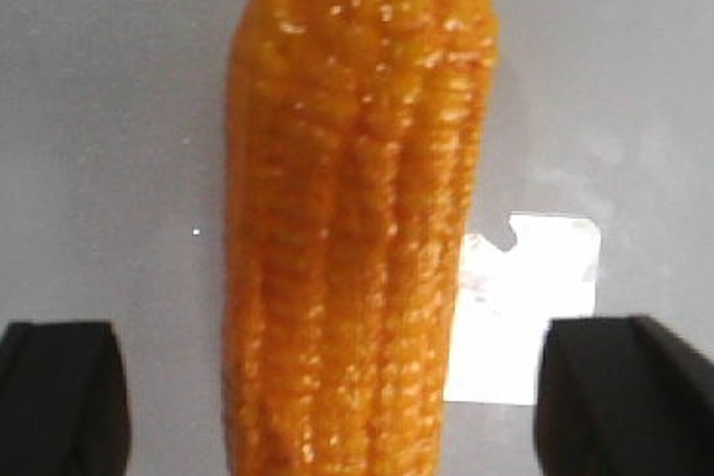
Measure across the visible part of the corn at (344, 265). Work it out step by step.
True size ≈ 3.8 cm
Edges: (228, 249), (456, 282)
Apparent size = √((456 − 228)² + (282 − 249)²) = 230 px
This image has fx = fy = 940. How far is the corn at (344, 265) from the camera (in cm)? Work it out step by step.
Depth = focal length × true size ÷ apparent size = 940 × 3.8 ÷ 230 = 15.5 cm
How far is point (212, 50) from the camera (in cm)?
19.1
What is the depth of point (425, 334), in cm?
15.6
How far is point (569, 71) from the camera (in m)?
0.191
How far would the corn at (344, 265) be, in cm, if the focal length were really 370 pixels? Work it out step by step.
Depth = focal length × true size ÷ apparent size = 370 × 3.8 ÷ 230 = 6.1 cm
